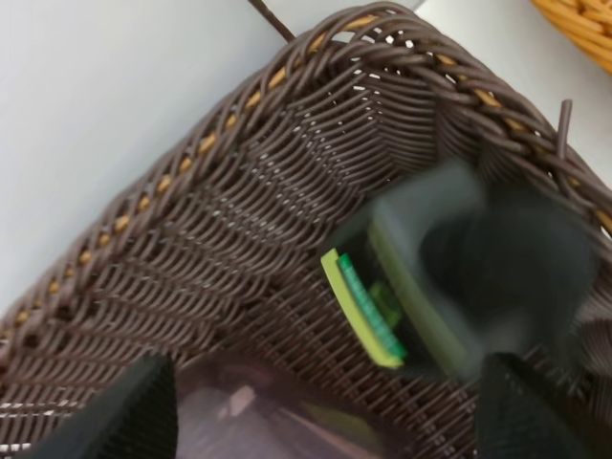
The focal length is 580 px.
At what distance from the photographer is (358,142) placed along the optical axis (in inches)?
9.44

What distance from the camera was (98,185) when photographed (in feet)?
1.035

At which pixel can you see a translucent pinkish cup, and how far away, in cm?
(276,412), 26.6 cm

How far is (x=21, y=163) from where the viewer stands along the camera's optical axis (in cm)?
28.7

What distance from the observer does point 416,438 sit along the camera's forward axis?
0.859ft

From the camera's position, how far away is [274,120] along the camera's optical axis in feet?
0.706

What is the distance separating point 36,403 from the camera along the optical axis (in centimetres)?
28.9

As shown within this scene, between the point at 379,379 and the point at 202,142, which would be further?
the point at 379,379

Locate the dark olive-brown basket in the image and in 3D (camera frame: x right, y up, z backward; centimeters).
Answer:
(191, 249), at (-4.9, -1.0, -25.2)

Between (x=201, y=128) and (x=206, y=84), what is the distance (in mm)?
102

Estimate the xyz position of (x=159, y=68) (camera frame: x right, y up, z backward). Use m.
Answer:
(-0.073, 0.079, -0.293)

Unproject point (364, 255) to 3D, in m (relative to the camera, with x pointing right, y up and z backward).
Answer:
(0.021, -0.011, -0.208)

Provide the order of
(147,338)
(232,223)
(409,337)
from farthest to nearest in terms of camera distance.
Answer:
(147,338), (232,223), (409,337)

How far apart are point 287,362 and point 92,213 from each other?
0.451 ft

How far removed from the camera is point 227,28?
295mm

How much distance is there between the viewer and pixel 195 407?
273 millimetres

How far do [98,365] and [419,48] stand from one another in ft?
0.689

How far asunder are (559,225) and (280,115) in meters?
0.102

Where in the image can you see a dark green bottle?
(477,276)

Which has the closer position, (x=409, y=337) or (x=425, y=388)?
(x=409, y=337)
